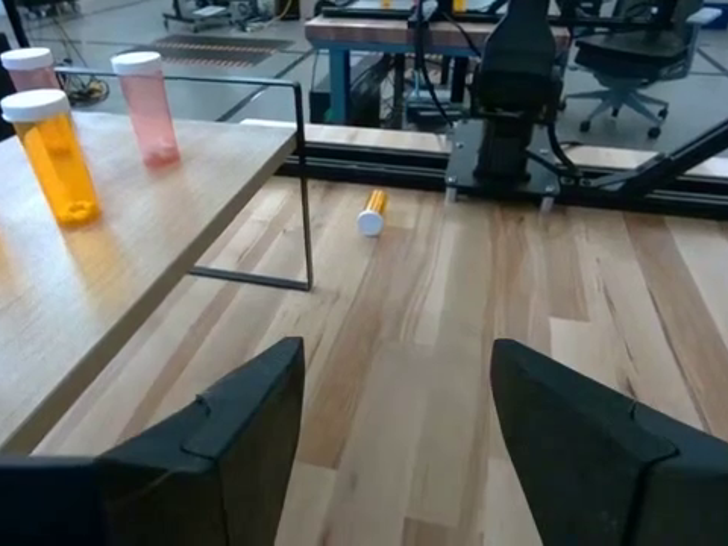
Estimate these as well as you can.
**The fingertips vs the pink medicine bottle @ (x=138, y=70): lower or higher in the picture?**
Lower

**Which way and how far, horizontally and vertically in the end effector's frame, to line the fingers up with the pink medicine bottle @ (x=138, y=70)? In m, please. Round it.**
0.14m left, then 0.07m up

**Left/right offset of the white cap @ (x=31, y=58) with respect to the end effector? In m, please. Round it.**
0.21m left

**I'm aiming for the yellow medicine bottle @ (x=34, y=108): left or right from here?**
Left

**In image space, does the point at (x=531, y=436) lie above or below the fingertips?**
Below

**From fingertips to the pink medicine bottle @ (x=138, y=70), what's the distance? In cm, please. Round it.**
Approx. 26cm

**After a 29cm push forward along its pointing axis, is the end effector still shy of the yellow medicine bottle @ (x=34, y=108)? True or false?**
False

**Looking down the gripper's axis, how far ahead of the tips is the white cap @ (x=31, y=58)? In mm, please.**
Approx. 217mm

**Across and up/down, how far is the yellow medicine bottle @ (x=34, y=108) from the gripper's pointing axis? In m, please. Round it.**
0.16m left, then 0.05m up

